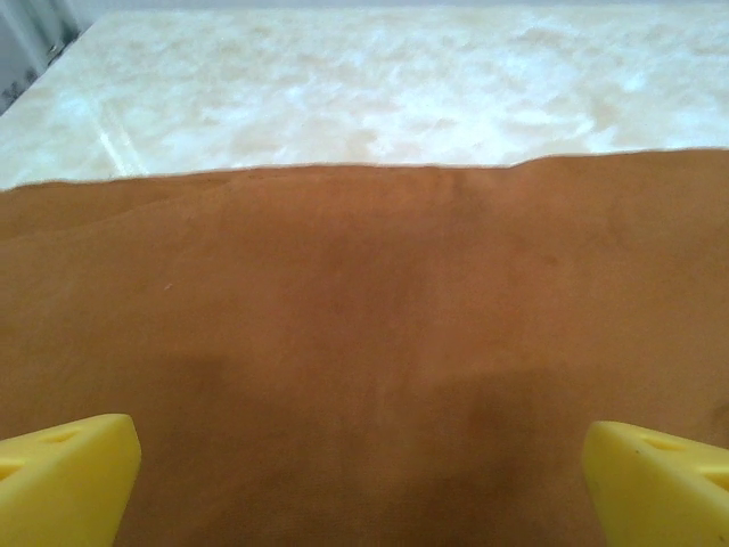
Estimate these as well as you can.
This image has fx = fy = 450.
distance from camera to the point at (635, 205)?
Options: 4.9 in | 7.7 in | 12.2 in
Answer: 7.7 in
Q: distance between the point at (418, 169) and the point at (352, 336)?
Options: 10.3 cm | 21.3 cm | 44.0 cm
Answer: 10.3 cm
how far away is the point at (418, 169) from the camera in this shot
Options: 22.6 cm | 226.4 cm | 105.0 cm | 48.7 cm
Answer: 22.6 cm
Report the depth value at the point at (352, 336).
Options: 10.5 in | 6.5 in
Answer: 6.5 in
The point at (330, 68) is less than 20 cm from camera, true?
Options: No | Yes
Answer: No
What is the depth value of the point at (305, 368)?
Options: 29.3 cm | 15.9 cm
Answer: 15.9 cm
